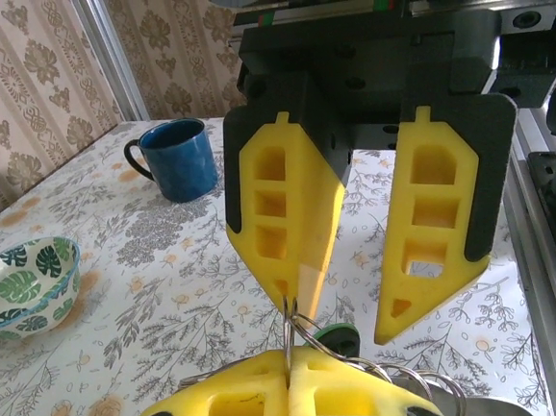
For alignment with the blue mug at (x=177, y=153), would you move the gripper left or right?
left
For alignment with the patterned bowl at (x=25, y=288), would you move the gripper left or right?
left
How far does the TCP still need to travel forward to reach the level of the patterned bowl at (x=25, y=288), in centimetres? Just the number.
26
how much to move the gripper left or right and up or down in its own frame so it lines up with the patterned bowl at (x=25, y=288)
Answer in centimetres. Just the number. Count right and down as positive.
[-28, 16]
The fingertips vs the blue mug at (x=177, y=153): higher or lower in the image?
lower
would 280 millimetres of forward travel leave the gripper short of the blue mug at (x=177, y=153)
yes
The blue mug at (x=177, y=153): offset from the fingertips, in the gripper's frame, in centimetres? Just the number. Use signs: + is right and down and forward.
[-13, 4, 39]
